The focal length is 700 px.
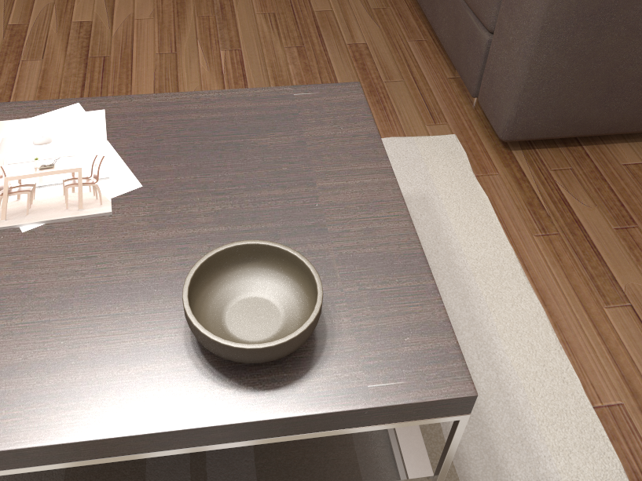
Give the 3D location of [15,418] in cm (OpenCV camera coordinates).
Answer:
(-44, 26, 100)

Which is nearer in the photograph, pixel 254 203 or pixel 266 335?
pixel 266 335

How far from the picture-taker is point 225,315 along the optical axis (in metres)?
1.14

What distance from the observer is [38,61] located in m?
2.64

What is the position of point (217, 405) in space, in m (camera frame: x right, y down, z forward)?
(-0.15, 0.24, 1.03)

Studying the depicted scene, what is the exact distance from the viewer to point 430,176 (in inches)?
89.6

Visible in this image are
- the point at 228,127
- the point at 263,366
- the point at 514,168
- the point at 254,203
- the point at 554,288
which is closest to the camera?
the point at 263,366

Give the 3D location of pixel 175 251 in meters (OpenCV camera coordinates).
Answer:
(-0.26, 0.02, 1.24)

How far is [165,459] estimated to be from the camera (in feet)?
4.19

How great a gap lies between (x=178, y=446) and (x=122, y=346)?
181 millimetres

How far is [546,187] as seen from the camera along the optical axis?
2282 millimetres

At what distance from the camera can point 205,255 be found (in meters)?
1.13

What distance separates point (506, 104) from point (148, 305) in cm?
151

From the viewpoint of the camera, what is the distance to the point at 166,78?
8.54 feet

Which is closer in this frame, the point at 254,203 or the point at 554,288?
the point at 254,203

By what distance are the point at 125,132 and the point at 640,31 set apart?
1.55 metres

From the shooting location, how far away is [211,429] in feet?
3.33

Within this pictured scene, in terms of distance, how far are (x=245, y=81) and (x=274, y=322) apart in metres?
1.67

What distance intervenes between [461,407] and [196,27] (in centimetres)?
224

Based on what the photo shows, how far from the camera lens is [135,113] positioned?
152 centimetres

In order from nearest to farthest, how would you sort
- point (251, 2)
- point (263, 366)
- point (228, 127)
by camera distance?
point (263, 366), point (228, 127), point (251, 2)

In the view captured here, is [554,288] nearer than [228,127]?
No

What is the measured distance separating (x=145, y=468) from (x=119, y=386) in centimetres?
29
